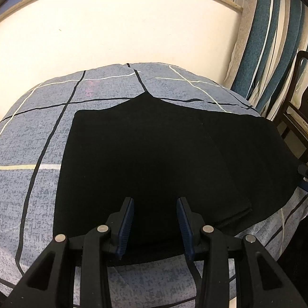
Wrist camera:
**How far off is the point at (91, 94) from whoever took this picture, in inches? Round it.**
11 inches

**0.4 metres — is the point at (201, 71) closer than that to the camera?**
no

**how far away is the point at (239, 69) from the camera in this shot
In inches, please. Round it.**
20 inches

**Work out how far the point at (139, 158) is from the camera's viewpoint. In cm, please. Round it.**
15 centimetres

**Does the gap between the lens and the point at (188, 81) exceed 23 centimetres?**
yes

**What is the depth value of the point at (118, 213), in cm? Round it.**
9 centimetres

